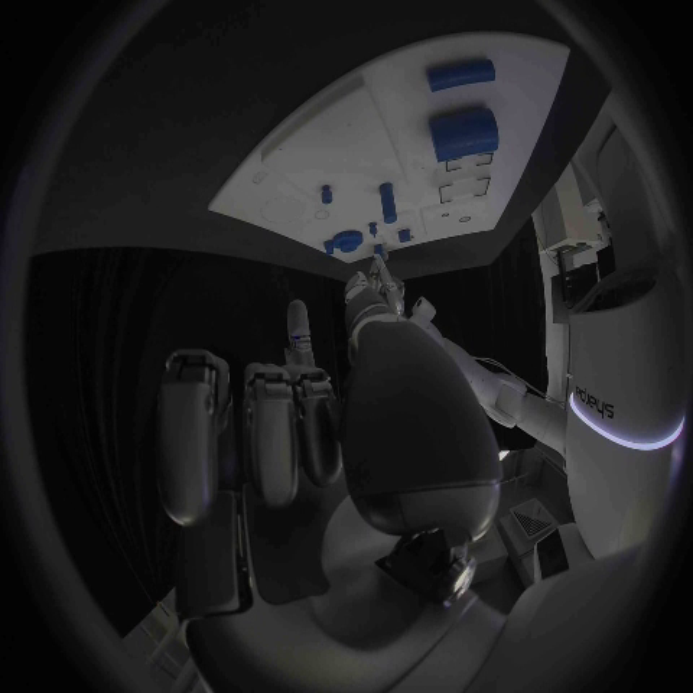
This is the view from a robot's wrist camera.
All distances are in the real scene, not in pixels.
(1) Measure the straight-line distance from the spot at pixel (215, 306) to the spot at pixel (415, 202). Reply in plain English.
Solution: 0.770 m or so.
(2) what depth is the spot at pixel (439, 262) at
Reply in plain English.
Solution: The camera is 0.589 m from the spot at pixel (439, 262).
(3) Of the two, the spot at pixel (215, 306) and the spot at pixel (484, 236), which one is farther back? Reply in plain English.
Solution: The spot at pixel (215, 306), by depth.
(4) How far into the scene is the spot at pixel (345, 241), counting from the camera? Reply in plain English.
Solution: I'd estimate 0.353 m.
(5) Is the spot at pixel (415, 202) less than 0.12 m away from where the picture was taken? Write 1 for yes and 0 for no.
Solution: 0
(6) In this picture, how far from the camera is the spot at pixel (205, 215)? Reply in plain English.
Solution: Roughly 0.214 m from the viewpoint.
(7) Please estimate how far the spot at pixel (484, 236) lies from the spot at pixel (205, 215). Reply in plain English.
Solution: Just about 0.576 m.
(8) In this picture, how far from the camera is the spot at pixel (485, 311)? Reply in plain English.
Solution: 1.159 m.
